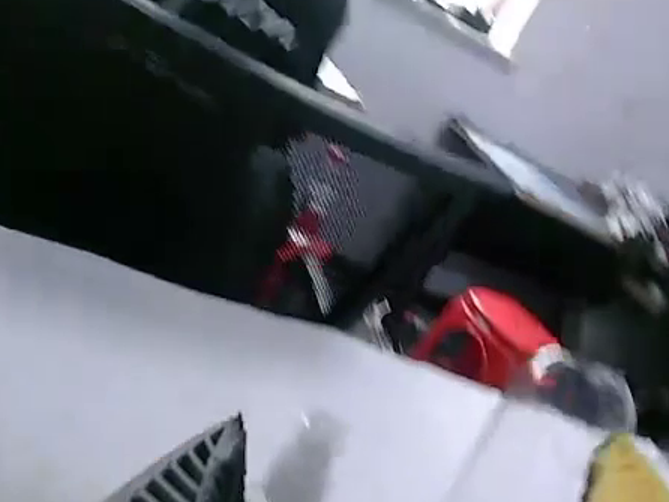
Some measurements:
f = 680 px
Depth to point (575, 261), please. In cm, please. 250.1 centimeters
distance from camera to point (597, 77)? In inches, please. 109.3 inches
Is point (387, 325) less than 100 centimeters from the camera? No
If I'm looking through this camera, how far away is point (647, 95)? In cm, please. 281.1 centimeters
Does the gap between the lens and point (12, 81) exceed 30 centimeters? Yes
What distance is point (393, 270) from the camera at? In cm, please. 72.6 centimeters
